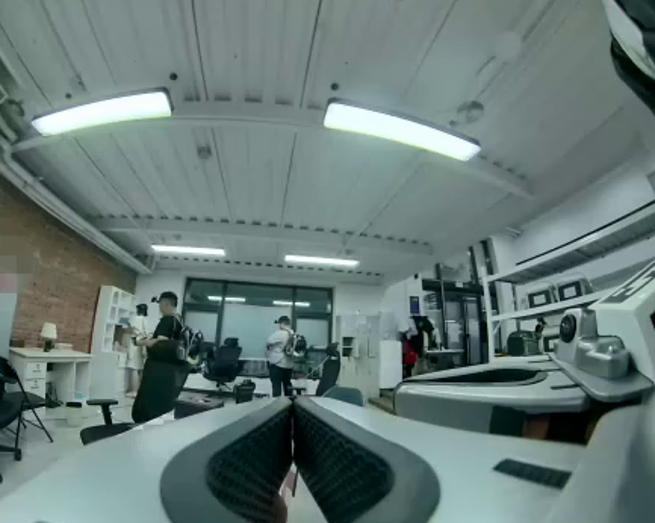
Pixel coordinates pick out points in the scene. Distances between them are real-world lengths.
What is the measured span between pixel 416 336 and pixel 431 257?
87.06 inches

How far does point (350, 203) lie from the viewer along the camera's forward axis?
9.680 feet

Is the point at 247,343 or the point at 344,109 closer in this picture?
the point at 344,109

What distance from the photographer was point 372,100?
1.617 m

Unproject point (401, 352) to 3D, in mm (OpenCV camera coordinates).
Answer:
(1733, 2055, 4924)

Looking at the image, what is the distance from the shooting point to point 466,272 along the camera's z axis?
6310mm

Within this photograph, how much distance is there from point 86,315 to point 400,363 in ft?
20.779

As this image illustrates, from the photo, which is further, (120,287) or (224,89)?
(120,287)

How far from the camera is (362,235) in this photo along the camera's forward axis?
379.3 cm

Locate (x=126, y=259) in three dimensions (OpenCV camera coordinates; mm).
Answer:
(-3752, -122, 3329)

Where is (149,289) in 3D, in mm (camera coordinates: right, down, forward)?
(-4055, 580, 4240)

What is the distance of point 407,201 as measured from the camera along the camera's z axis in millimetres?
2903

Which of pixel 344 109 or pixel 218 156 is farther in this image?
pixel 218 156

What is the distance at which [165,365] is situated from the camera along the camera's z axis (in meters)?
1.338

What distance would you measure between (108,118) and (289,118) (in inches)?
51.42

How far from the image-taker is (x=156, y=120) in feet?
4.247

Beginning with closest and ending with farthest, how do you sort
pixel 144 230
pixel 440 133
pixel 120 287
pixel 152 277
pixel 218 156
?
1. pixel 440 133
2. pixel 218 156
3. pixel 144 230
4. pixel 120 287
5. pixel 152 277

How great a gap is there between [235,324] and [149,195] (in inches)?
131.96

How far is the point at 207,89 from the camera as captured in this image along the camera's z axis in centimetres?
140.4

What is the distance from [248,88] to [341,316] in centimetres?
437.2

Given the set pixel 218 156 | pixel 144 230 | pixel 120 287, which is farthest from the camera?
pixel 120 287

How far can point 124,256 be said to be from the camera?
126.96 inches

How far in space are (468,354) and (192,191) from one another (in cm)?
726.5
